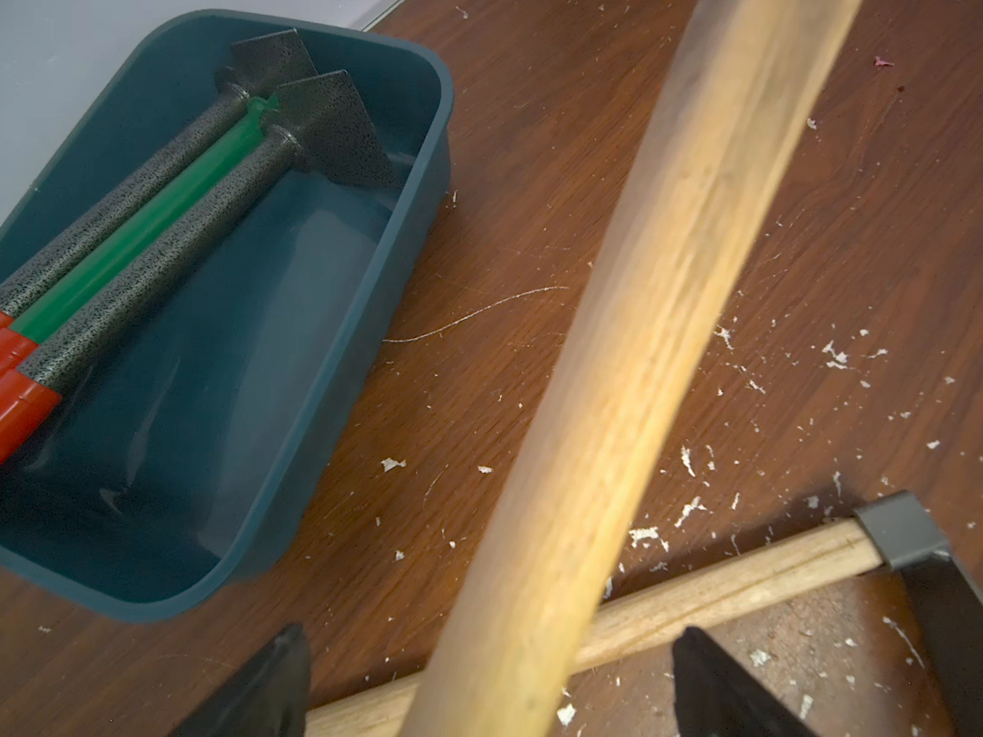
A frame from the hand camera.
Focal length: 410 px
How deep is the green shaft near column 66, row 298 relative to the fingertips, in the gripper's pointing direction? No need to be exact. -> Around 18 cm
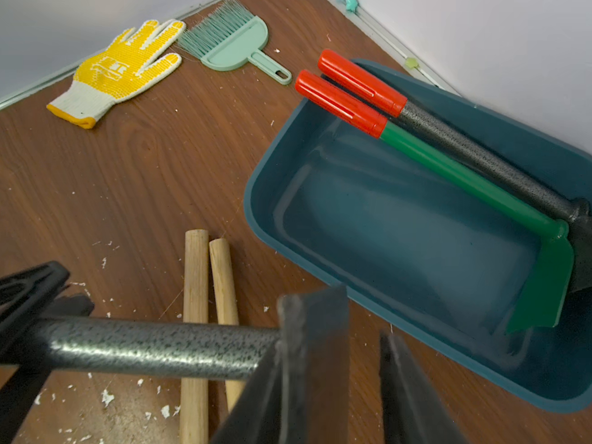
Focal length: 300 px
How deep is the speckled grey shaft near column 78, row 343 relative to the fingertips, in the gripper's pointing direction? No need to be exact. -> Around 3 cm
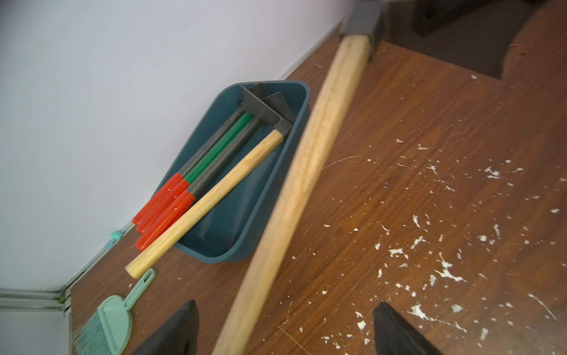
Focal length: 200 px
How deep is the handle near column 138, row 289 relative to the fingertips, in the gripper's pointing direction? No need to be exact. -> Around 21 cm
